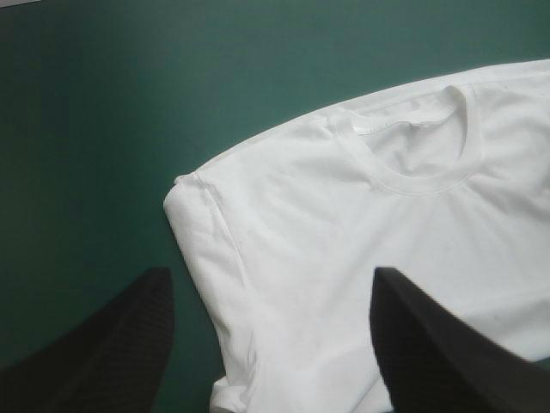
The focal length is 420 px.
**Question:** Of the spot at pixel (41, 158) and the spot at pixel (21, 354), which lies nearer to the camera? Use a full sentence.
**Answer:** Between the spot at pixel (41, 158) and the spot at pixel (21, 354), the one closer to the camera is the spot at pixel (21, 354).

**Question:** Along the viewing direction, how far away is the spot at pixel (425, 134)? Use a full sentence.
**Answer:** From where the picture was taken, the spot at pixel (425, 134) is about 47.2 centimeters away.

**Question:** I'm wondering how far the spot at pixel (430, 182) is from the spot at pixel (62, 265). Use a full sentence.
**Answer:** Taking depth into account, the spot at pixel (62, 265) and the spot at pixel (430, 182) are 37.0 centimeters apart.

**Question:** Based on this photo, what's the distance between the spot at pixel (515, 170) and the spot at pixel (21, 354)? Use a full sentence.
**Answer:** The distance of the spot at pixel (515, 170) from the spot at pixel (21, 354) is about 50.1 centimeters.

